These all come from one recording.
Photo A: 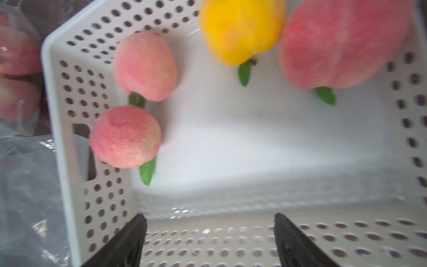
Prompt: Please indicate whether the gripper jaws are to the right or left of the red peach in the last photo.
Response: right

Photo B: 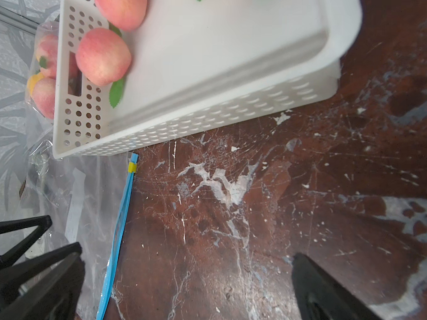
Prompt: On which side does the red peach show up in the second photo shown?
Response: left

